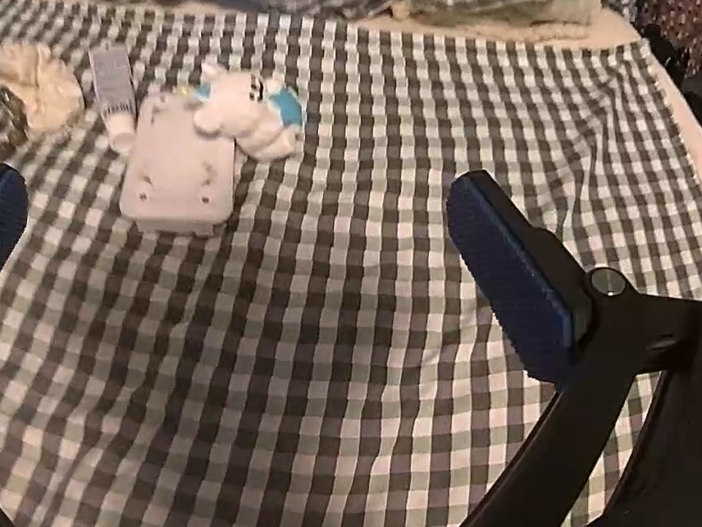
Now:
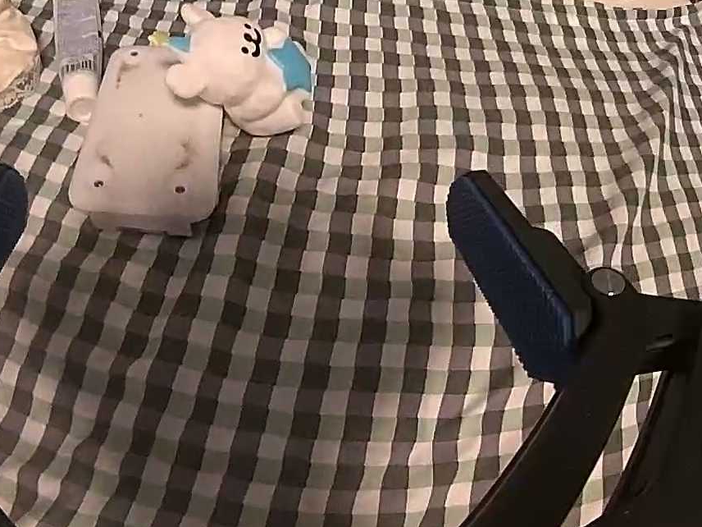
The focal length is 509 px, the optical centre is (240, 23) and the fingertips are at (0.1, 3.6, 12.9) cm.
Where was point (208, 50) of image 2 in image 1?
[223, 96]
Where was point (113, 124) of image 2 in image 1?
[151, 153]
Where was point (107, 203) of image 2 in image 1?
[149, 211]
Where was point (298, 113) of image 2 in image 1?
[292, 143]
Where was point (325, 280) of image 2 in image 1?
[315, 265]
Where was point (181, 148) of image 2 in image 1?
[204, 170]
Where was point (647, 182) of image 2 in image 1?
[577, 192]
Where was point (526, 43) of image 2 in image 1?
[480, 82]
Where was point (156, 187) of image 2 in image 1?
[187, 199]
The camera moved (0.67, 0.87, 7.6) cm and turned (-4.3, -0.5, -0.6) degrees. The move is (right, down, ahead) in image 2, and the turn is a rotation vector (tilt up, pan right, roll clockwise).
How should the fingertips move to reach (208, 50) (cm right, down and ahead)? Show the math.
In image 1: (223, 96)
Lens distortion: small
Without the rotation = (223, 96) rotated by (4.3, 0.5, 0.6) degrees = (227, 57)
Disparity in x = 227 - 208 = 19 px
Pixels from centre = 227 - 240 = -13 px
Depth = (focal length * move right - pixels from centre * move ahead) / disparity = (509 * 0.67 - (-13) * 7.6) / 19 = (341.03 - (-98.8)) / 19 = 439.83 / 19 = 23.1 cm
Right of the camera = (x - centre x) * depth / focal length = (208 - 240) * 23.1 / 509 = -1.5 cm
Down from the camera = (y - centre y) * depth / focal length = (50 - 23) * 23.1 / 509 = 1.2 cm
Offset = (right, down, depth) - fingertips = (-1.5, 1.2, 23.1) - (0.1, 3.6, 12.9) = (-1.6, -2.4, 10.2) cm
Between the fingers? no
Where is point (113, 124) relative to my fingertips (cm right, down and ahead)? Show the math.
In image 1: (151, 153)
Lens distortion: small
Without the rotation = (151, 153) rotated by (4.3, 0.5, 0.6) degrees = (156, 112)
Disparity in x = 156 - 113 = 43 px
Pixels from centre = 156 - 240 = -84 px
Depth = (focal length * move right - pixels from centre * move ahead) / disparity = (509 * 0.67 - (-84) * 7.6) / 43 = (341.03 - (-638.4)) / 43 = 979.43 / 43 = 22.8 cm
Right of the camera ≈ -5.9 cm
Down from the camera ≈ 4.7 cm
Offset = (right, down, depth) - fingertips = (-5.9, 4.7, 22.8) - (0.1, 3.6, 12.9) = (-6.0, 1.1, 9.9) cm
Between the fingers? no
